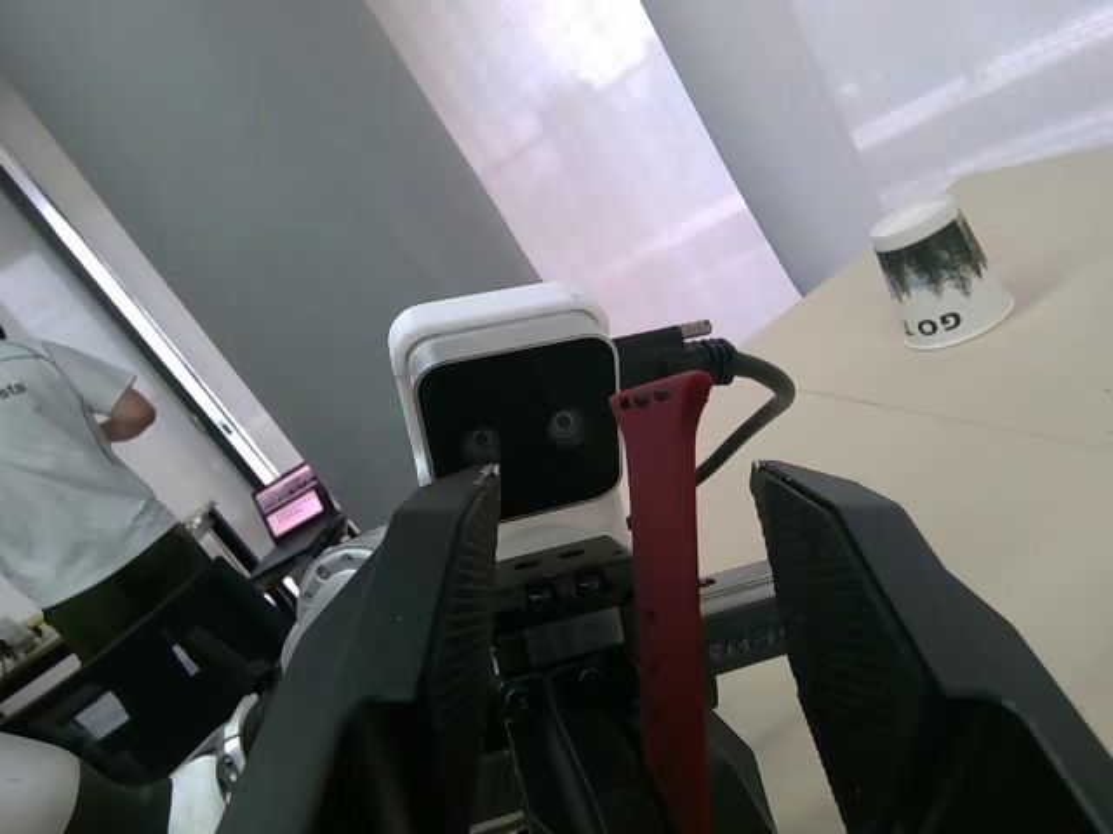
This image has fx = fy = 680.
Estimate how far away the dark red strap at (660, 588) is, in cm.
8.7
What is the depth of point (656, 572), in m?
0.088
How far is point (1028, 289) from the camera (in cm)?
48.7
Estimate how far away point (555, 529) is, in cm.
15.4
